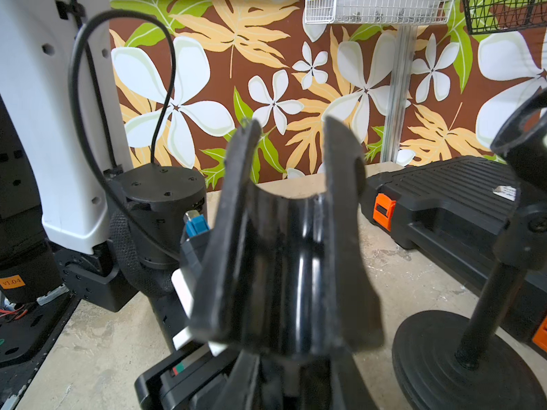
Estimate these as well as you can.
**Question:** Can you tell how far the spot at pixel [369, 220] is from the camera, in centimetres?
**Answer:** The spot at pixel [369, 220] sits about 40.7 centimetres away.

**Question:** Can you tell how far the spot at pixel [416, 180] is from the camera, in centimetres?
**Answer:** The spot at pixel [416, 180] sits about 36.7 centimetres away.

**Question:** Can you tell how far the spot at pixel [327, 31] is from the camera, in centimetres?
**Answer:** The spot at pixel [327, 31] sits about 55.4 centimetres away.

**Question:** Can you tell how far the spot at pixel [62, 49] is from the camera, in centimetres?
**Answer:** The spot at pixel [62, 49] sits about 14.4 centimetres away.

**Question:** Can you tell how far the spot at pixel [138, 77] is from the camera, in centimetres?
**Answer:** The spot at pixel [138, 77] sits about 51.2 centimetres away.

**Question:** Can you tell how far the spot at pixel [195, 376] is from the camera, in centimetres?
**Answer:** The spot at pixel [195, 376] sits about 13.6 centimetres away.

